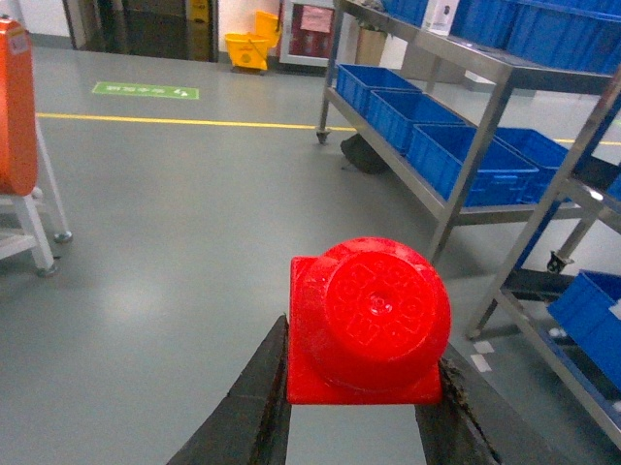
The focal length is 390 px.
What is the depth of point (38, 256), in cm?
135.7
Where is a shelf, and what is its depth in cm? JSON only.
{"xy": [466, 61], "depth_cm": 130.2}
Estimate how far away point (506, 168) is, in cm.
159.5
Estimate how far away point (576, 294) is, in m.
1.149
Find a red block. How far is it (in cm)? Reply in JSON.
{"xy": [375, 316], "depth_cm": 6.8}
